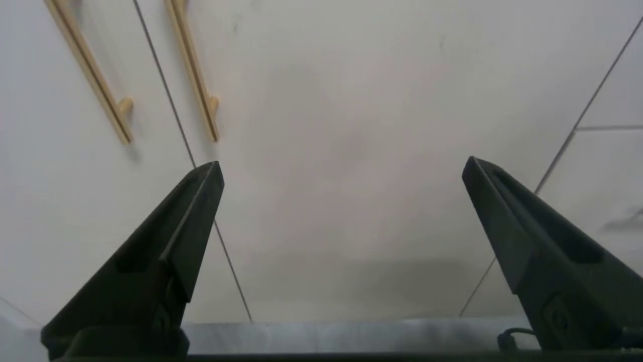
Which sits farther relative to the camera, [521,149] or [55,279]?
[55,279]

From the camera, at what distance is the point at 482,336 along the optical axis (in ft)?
2.216

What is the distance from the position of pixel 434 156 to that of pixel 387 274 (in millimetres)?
228

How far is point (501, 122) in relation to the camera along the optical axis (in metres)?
0.287

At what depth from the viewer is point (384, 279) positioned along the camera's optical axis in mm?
487

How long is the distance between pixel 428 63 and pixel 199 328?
690 mm

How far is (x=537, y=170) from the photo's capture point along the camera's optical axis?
0.332 meters

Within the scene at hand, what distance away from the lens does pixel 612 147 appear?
0.317m

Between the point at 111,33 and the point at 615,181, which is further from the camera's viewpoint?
the point at 615,181

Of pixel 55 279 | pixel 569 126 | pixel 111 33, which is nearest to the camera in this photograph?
pixel 111 33

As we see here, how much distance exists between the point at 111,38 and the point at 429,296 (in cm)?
53.8

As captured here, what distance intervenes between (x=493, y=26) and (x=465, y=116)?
0.075 metres

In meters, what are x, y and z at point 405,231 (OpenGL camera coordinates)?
(0.104, -0.057, -0.401)

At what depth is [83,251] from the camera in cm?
40.6

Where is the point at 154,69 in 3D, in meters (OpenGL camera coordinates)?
(-0.125, 0.086, -0.240)

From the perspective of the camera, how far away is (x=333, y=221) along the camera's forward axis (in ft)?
1.250

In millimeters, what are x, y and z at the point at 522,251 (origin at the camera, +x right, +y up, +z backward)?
(57, -19, -91)

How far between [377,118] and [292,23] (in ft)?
0.340

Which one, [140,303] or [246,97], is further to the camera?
[246,97]

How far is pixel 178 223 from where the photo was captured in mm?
95

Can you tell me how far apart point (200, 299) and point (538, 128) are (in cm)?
50.8

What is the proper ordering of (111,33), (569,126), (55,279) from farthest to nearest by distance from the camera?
(55,279)
(569,126)
(111,33)

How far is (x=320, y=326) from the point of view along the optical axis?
27.37 inches
